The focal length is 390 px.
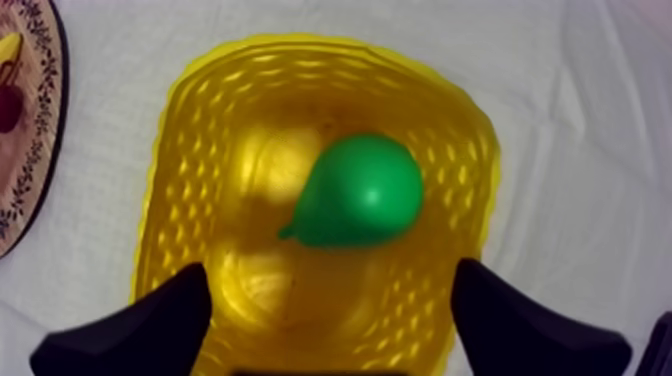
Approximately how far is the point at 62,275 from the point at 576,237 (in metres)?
0.457

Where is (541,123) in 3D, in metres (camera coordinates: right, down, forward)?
(0.167, -0.057, 0.301)

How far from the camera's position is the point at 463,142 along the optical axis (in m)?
0.205

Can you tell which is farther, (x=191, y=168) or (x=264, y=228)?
(x=264, y=228)

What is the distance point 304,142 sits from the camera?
275 mm

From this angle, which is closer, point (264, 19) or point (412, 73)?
point (412, 73)

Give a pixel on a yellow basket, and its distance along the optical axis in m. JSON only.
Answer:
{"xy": [180, 94], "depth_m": 0.176}

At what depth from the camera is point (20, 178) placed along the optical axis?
0.249m

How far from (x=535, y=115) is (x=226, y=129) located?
0.810 feet

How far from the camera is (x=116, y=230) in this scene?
26.9cm

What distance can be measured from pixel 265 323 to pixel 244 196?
9.6 centimetres

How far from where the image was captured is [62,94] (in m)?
0.251

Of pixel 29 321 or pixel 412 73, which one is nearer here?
pixel 412 73

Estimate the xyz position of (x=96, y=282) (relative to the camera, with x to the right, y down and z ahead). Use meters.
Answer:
(-0.207, 0.077, 0.267)

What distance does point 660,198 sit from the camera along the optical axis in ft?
1.047

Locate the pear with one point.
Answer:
(362, 192)

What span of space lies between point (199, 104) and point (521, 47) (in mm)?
264

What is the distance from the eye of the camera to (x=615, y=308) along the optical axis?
318 mm

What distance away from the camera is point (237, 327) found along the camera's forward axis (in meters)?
0.269
